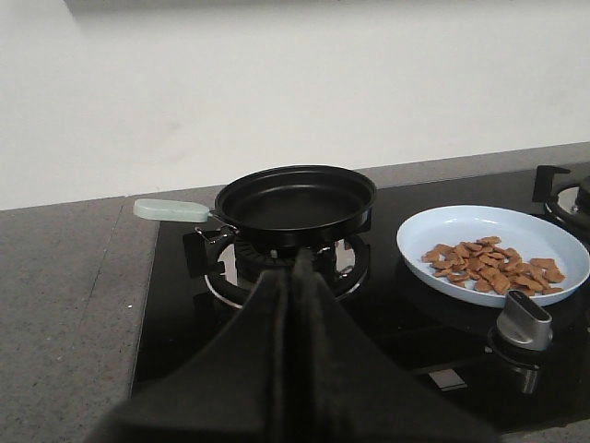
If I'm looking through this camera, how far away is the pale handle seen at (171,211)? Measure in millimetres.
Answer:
Its depth is about 382 mm.
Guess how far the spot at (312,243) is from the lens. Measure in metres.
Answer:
About 0.405 m from the camera.
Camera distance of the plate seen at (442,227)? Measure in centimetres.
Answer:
Somewhere near 54.1 cm.
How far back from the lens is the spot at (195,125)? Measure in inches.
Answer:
It's roughly 27.2 in from the lens.
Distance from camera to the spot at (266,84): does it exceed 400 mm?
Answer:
Yes.
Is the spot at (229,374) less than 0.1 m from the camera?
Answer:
Yes.
